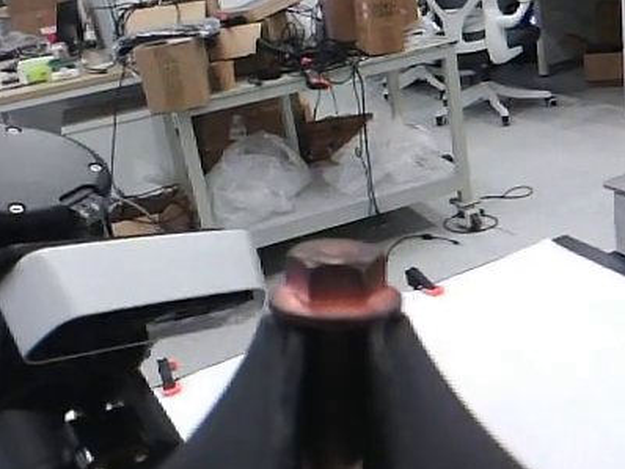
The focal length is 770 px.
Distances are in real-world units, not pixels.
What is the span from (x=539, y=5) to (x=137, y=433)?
13.790 feet

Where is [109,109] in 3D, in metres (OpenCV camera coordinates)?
(-0.761, -0.471, 2.856)

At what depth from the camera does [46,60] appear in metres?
2.94

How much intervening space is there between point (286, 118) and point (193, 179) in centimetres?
60.1

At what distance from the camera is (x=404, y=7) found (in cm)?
245.0

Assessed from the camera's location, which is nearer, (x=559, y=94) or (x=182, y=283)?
(x=182, y=283)

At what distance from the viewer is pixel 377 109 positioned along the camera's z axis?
3216mm

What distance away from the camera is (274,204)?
258.0 centimetres

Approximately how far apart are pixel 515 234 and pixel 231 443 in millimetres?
2575

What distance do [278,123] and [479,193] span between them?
82.4 centimetres

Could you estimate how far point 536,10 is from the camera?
3.93 metres

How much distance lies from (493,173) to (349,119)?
0.67 metres

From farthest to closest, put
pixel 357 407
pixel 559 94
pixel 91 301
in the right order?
pixel 559 94 > pixel 91 301 > pixel 357 407

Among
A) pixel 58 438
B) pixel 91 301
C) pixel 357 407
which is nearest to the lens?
pixel 357 407

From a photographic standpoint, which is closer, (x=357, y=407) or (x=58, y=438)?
(x=357, y=407)

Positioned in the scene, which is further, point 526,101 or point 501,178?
point 526,101

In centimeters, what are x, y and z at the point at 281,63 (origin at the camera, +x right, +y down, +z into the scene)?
(-9.9, -55.2, 242.7)

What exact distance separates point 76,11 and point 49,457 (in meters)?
3.51

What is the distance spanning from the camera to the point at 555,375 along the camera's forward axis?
0.66 metres

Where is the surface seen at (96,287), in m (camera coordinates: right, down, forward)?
(-0.047, 0.011, 0.169)

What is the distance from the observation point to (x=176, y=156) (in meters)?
2.59

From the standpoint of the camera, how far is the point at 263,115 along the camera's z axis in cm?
284.2

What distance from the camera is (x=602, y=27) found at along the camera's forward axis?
13.161 ft
